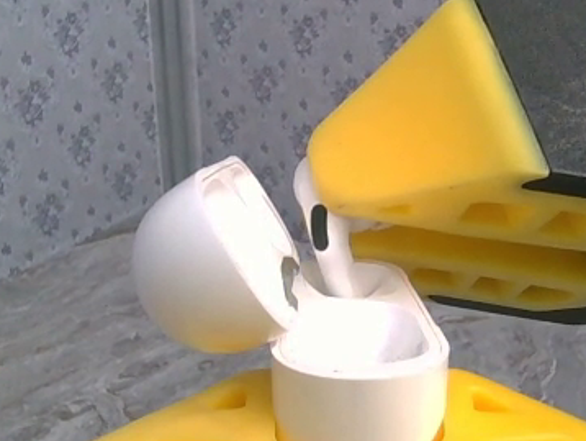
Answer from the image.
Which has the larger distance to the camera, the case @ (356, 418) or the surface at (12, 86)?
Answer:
the surface at (12, 86)
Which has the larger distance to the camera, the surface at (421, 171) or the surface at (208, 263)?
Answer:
the surface at (421, 171)
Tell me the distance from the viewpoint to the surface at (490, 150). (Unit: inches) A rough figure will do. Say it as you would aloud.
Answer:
four inches
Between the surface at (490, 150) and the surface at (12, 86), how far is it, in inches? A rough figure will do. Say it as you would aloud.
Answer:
twenty-seven inches
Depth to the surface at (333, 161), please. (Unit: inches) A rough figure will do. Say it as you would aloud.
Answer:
four inches
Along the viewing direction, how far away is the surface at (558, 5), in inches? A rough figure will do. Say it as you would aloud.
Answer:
four inches
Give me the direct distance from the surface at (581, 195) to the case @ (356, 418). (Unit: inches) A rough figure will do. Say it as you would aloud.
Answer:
two inches
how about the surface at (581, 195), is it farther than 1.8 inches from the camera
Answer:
yes
